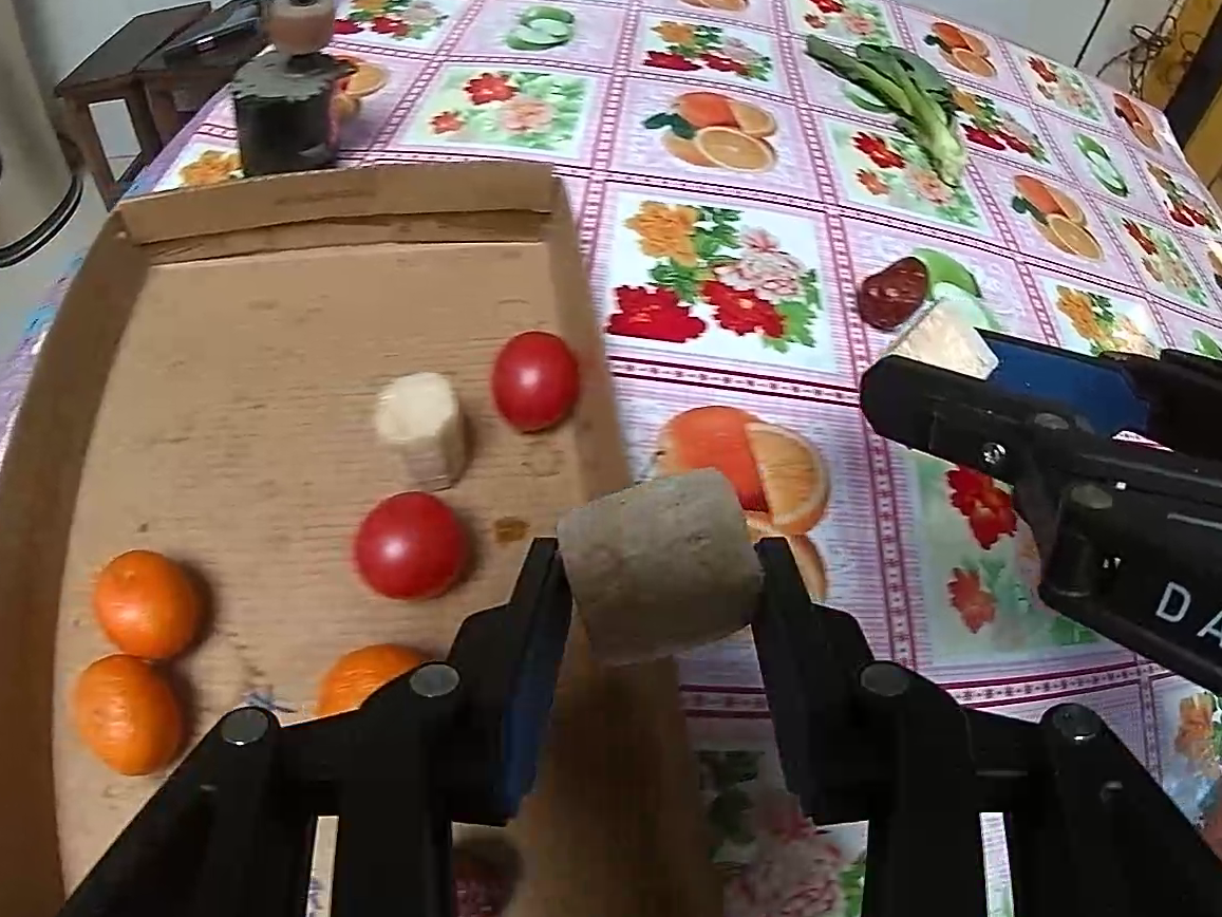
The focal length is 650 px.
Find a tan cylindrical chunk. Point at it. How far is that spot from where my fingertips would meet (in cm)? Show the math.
Where the fingertips would meet: pixel (656, 559), depth ≈ 13.1 cm
Tan cylindrical chunk: pixel (656, 580), depth ≈ 9.9 cm
Forward = object depth − fingertip depth = 9.9 − 13.1 = -3.2 cm
Right of the fingertips ≈ 0.0 cm
Down from the fingertips ≈ -0.5 cm
Straight-line distance = √(forward² + right² + down²) = √((-3.2)² + 0.0² + (-0.5)²) = 3.2 cm
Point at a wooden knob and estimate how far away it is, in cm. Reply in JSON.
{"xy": [301, 23], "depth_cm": 23.0}
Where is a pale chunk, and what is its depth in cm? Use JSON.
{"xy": [421, 427], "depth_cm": 17.9}
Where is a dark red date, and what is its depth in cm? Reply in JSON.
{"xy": [485, 892], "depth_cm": 12.1}
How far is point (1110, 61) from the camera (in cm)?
113.4
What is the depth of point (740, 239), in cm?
30.4
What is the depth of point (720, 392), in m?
0.249
